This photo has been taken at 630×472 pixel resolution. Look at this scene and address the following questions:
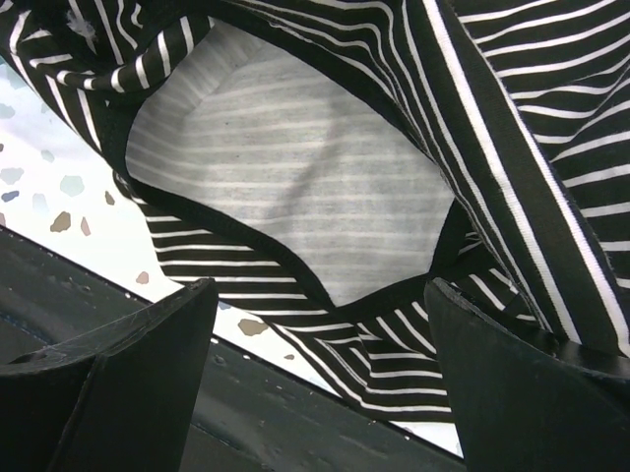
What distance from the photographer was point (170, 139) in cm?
20.5

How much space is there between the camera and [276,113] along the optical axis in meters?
0.181

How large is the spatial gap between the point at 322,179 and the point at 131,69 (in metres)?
0.092

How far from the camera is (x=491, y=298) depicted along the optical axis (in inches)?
6.90

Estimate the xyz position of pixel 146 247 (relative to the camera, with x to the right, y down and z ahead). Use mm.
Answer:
(-115, 3, 251)

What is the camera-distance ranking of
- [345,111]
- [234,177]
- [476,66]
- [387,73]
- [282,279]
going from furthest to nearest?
[282,279] → [234,177] → [345,111] → [387,73] → [476,66]

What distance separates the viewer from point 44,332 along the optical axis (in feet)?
0.900

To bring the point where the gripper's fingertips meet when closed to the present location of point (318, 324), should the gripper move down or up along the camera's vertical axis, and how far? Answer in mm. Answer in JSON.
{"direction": "down", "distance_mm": 28}

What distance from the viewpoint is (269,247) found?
0.208 metres

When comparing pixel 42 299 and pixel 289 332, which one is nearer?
pixel 289 332

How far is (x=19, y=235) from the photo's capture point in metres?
0.273

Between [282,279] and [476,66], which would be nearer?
[476,66]

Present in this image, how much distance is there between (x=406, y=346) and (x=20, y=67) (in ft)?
0.683

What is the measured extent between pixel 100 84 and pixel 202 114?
0.189ft

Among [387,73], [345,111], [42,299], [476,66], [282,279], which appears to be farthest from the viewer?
[42,299]

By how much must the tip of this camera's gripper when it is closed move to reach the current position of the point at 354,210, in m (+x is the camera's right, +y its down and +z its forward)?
(0.017, -0.033, 0.041)

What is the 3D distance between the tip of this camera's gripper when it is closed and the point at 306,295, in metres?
0.069

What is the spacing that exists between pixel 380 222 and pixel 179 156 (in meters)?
0.112

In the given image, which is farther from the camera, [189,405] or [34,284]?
[34,284]

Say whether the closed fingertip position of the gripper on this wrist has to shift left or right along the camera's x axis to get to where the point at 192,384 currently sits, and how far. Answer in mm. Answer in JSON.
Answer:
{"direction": "left", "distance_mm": 39}

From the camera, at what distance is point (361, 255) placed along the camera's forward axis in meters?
0.198

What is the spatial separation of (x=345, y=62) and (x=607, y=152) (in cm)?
8.6

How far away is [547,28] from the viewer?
142 millimetres

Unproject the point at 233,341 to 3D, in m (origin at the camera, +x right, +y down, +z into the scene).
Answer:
(-0.056, 0.063, 0.245)

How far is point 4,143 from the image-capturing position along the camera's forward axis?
0.874 ft

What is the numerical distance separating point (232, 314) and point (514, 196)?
193 mm

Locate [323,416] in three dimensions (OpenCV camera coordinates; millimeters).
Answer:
(0, 106, 235)
